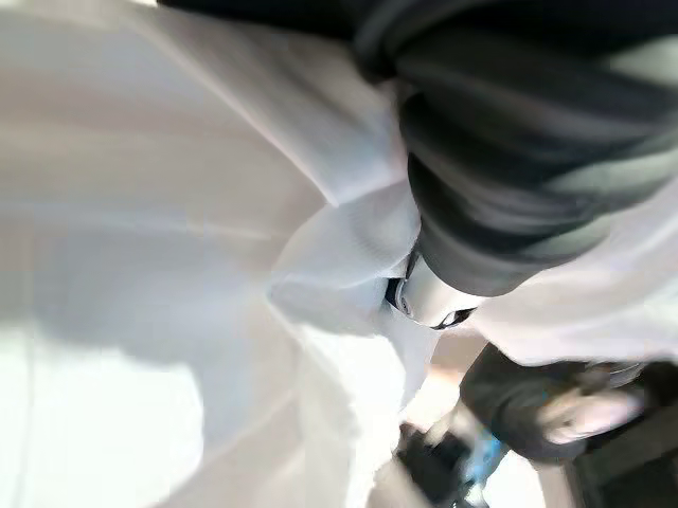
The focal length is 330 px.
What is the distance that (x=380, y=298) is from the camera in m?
0.10

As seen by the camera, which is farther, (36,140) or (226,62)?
(36,140)

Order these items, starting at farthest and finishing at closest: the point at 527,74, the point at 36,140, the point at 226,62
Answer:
the point at 36,140
the point at 226,62
the point at 527,74

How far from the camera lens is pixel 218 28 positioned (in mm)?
66

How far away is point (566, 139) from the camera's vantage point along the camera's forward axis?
4.8cm

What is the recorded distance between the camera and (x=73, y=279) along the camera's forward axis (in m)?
0.10

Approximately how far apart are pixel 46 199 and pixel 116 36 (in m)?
0.05

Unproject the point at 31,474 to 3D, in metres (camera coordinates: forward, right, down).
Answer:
(0.097, -0.094, 0.060)

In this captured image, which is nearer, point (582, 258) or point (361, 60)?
point (361, 60)

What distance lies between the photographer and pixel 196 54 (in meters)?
0.07

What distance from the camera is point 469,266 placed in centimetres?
7.2

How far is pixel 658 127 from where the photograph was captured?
4.6cm

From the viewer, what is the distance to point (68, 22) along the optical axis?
77mm

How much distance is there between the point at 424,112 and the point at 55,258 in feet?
0.38

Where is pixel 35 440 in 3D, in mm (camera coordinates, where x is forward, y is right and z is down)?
(98, -93, 50)

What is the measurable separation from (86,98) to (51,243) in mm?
45

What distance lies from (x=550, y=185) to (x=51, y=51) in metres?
0.12

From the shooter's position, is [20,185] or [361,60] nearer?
[361,60]

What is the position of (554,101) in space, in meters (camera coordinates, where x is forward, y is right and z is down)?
(0.044, 0.028, -0.023)

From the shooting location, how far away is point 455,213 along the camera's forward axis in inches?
2.61

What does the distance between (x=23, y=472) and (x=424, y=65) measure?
149mm

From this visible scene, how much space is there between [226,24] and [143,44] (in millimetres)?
31

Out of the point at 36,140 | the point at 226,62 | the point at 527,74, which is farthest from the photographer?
the point at 36,140
